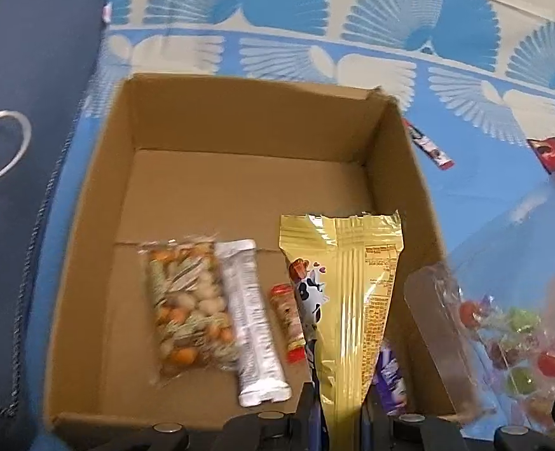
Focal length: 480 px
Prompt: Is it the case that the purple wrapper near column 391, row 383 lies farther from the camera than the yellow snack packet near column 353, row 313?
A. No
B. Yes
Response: B. Yes

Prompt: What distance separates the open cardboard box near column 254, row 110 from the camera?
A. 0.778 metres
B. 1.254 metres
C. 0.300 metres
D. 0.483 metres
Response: D. 0.483 metres

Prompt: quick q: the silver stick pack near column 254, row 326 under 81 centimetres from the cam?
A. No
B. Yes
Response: B. Yes

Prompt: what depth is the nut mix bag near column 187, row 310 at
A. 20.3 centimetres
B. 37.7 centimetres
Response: B. 37.7 centimetres

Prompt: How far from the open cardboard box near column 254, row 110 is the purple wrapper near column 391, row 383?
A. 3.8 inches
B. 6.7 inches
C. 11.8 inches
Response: C. 11.8 inches

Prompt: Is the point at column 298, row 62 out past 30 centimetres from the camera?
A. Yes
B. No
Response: A. Yes

